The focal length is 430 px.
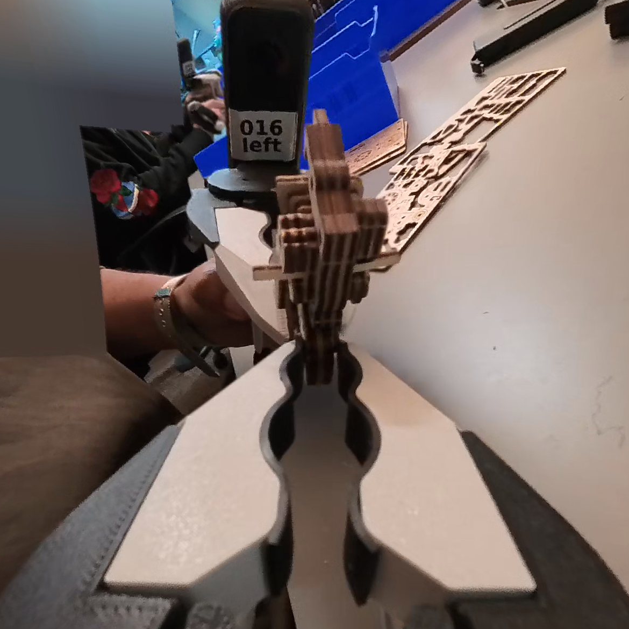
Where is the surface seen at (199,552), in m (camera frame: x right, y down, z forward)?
(-0.018, 0.038, 0.063)

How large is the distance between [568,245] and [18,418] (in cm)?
32.4

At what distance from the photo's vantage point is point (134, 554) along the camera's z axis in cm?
6.3

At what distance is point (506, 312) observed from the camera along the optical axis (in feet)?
0.845

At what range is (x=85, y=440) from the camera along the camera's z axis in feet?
0.748

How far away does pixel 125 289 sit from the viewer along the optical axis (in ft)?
1.171

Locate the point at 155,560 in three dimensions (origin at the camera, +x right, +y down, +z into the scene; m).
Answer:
(-0.024, 0.038, 0.062)

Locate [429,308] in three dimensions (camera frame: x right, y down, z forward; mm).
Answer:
(79, 0, 298)

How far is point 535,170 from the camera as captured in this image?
354mm

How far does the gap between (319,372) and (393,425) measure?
52 mm

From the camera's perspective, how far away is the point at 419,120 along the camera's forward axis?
0.581 m

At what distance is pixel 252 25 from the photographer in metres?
0.230

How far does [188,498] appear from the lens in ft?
0.240

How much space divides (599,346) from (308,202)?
0.563 feet

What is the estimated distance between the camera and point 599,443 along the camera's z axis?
6.77 inches
